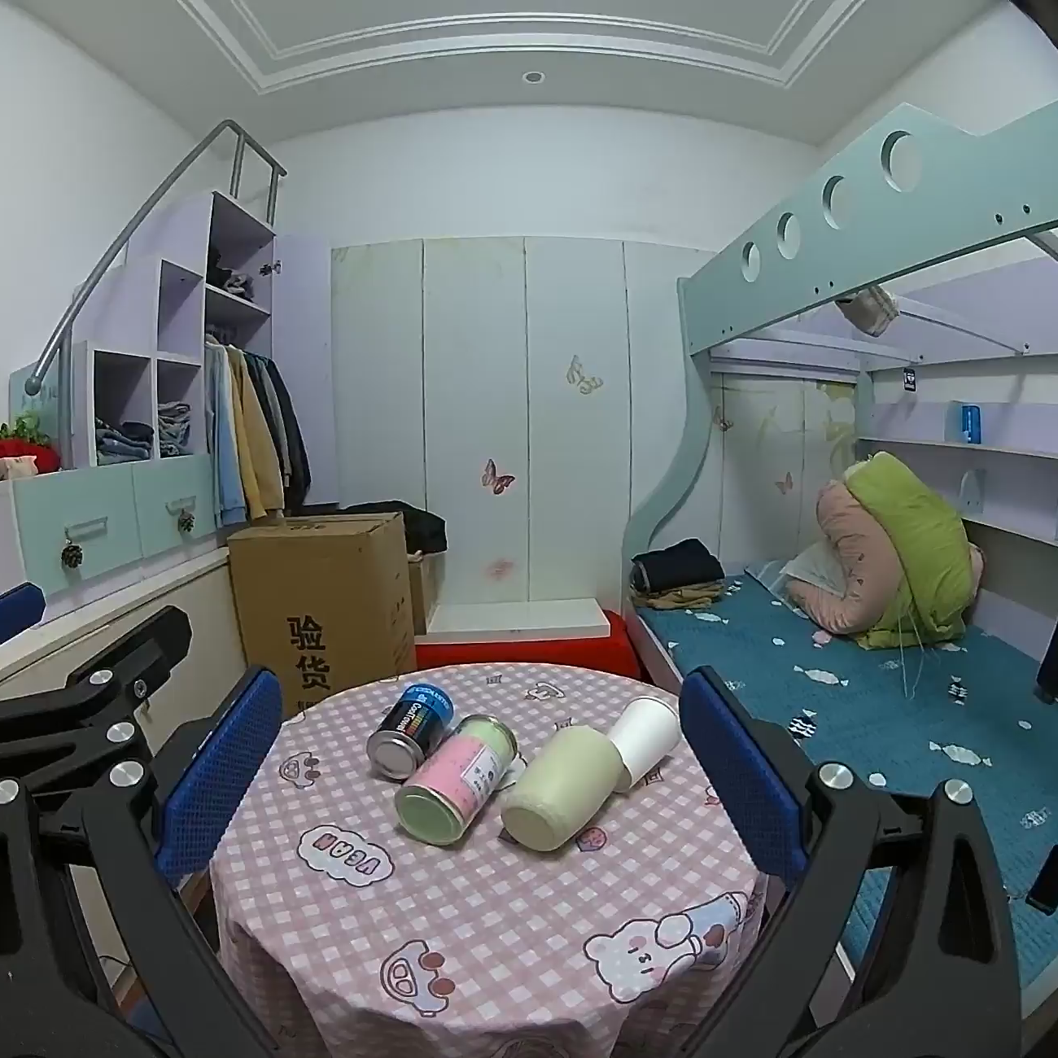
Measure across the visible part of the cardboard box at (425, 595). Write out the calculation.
Physical size ~ 27.7 cm
Opposite edges: (425, 555), (425, 631)
Size in pixels = 631 - 555 = 76 px
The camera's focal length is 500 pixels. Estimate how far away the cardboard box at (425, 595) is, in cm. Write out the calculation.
Distance from the camera = focal length * physical size / size in pixels = 500 * 27.7 / 76 = 182.2 cm
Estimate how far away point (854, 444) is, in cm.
178.5
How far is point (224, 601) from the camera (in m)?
1.263
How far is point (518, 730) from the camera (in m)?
0.573
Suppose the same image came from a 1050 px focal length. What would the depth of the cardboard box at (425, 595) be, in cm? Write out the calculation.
Distance from the camera = focal length * physical size / size in pixels = 1050 * 27.7 / 76 = 382.7 cm
